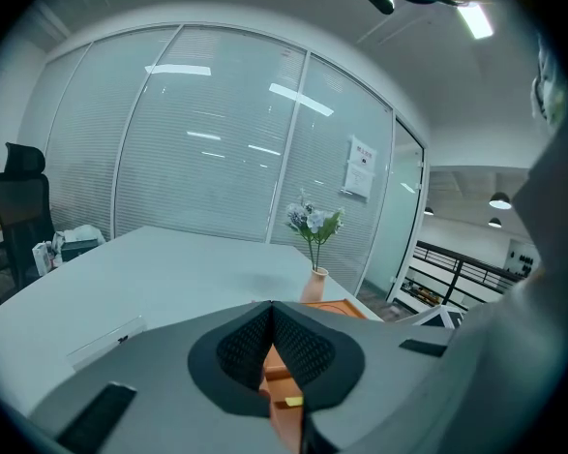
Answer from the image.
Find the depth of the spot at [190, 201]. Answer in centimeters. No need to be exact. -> roughly 79 centimeters
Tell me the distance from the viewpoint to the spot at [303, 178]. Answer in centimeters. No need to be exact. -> roughly 101 centimeters
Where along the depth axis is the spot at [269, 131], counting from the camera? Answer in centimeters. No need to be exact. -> roughly 86 centimeters
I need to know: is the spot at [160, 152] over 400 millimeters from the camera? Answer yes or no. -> yes
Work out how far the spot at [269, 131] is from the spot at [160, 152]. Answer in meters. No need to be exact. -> roughly 0.71 meters
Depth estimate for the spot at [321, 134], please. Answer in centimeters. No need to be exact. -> roughly 98 centimeters
